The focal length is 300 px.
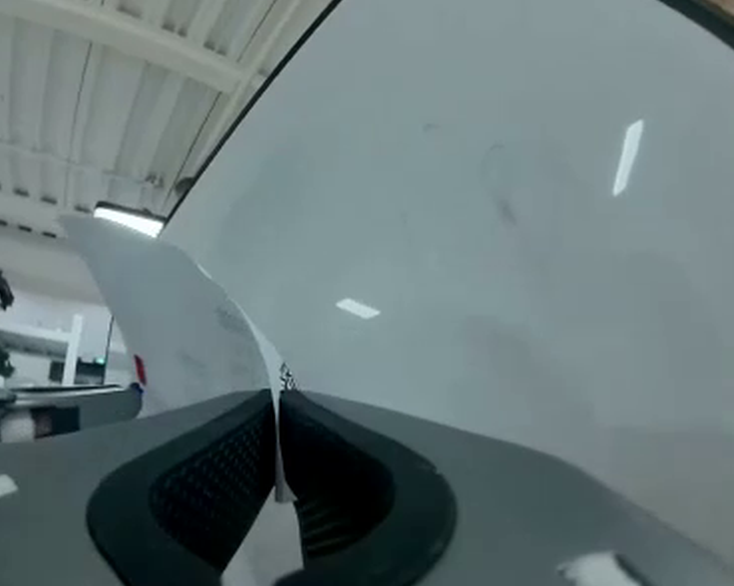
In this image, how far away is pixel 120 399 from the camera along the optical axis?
0.165 m

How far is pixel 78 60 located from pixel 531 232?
1.878 metres

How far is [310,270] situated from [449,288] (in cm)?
11.0

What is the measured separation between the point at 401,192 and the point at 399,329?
0.286ft

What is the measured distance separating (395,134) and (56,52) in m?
1.821

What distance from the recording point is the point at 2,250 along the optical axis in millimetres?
1255

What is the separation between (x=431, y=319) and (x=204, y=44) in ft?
5.407

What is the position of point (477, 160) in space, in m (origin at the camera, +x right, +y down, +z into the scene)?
(0.066, -0.073, 0.165)

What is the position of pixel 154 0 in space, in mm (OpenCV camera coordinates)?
(-843, -1281, 710)

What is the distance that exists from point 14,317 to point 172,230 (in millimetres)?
2510

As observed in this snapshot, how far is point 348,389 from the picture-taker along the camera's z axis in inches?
7.58

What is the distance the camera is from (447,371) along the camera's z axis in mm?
160

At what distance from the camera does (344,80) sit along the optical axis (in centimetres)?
24.2

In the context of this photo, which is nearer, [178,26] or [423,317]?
[423,317]

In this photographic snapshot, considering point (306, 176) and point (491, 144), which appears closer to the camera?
point (491, 144)

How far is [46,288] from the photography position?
1.563 meters

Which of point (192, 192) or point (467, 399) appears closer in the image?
point (467, 399)

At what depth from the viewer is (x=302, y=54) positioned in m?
0.294

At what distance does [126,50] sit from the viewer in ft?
2.433

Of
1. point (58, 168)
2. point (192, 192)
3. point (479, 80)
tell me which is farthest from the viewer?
point (58, 168)

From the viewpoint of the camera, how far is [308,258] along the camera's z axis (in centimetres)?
23.6

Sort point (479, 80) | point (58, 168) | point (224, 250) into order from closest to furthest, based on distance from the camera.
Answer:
point (479, 80)
point (224, 250)
point (58, 168)

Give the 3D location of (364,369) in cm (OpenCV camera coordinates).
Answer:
(-0.1, 4.7, 18.9)
